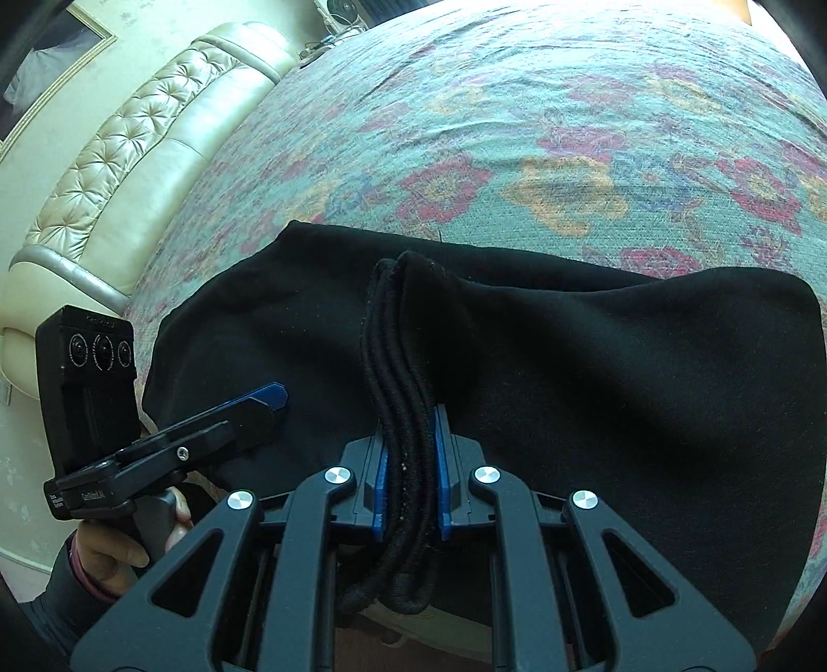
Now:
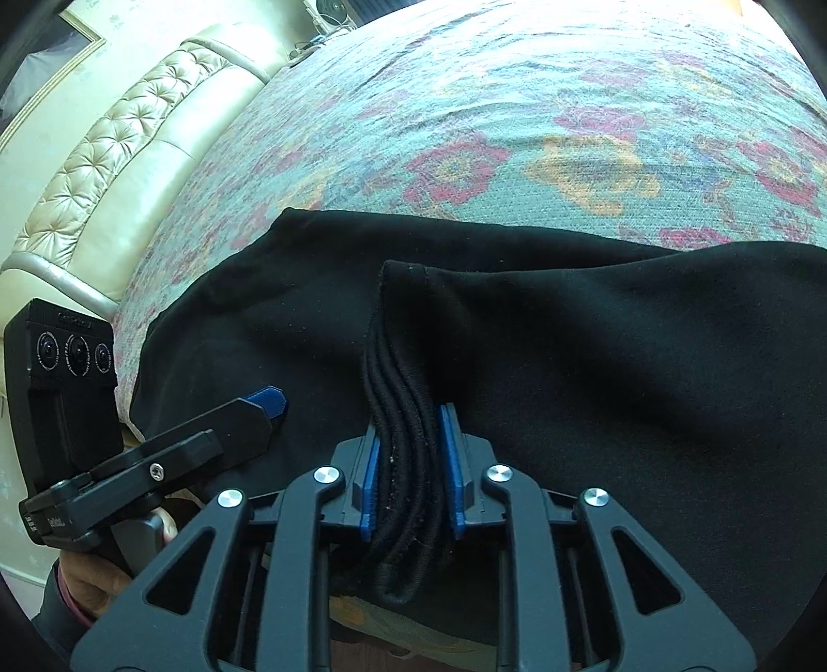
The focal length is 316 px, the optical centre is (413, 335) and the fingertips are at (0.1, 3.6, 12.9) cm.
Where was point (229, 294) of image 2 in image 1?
[239, 295]
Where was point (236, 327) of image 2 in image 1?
[245, 327]
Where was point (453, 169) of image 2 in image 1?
[440, 189]
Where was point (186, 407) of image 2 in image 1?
[199, 398]
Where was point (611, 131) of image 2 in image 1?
[588, 152]
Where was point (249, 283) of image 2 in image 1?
[257, 286]
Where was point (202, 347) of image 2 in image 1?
[215, 344]
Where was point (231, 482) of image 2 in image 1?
[242, 467]
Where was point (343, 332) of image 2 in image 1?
[341, 336]
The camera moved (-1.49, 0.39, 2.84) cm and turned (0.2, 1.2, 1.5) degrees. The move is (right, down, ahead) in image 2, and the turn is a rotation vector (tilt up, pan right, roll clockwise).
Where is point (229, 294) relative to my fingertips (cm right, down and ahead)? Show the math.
Same point in image 1: (239, 295)
Lens distortion: too large to triangulate
Estimated depth ≈ 23.5 cm
Right of the camera ≈ -15.7 cm
Down from the camera ≈ -3.5 cm
Offset = (right, down, depth) - fingertips = (-15.7, -3.5, 23.5) - (0.1, 3.6, 12.9) = (-15.8, -7.1, 10.6) cm
Would closing now pinch that exact spot? no
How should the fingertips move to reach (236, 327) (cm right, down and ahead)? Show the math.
Same point in image 1: (245, 327)
Lens distortion: too large to triangulate
Estimated depth ≈ 21.7 cm
Right of the camera ≈ -13.7 cm
Down from the camera ≈ -0.7 cm
Offset = (right, down, depth) - fingertips = (-13.7, -0.7, 21.7) - (0.1, 3.6, 12.9) = (-13.8, -4.3, 8.8) cm
Would closing now pinch that exact spot? no
